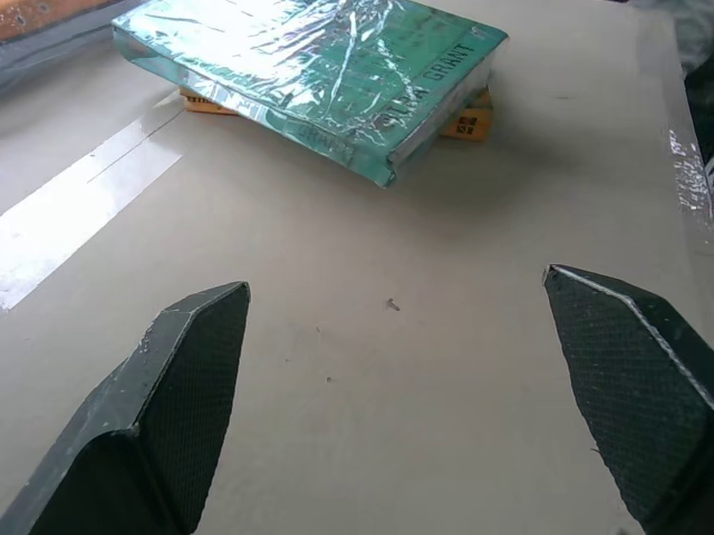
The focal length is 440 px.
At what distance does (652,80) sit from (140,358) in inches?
20.07

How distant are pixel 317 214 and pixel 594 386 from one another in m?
0.200

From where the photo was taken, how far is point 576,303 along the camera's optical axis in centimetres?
9.0

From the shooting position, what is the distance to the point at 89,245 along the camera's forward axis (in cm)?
23.9

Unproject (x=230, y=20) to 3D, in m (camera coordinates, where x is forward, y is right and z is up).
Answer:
(0.312, -0.091, 0.178)

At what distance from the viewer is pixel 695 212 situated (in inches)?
11.54

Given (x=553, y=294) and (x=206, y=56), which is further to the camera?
(x=206, y=56)

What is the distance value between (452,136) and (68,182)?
0.254 meters

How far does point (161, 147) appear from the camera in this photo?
11.57 inches

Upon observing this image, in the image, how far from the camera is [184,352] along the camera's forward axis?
0.068 metres

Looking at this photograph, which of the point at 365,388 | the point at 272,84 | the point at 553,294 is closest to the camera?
the point at 553,294

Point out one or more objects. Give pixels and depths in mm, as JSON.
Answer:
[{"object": "book", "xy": [325, 67], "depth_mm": 277}]

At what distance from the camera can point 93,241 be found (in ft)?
0.790

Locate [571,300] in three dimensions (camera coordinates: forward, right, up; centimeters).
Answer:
(9.1, 4.5, -0.7)

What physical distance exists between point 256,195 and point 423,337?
0.135 metres

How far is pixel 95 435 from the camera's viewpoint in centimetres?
5.5

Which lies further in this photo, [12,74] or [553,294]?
[12,74]

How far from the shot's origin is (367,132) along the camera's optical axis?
0.240 metres
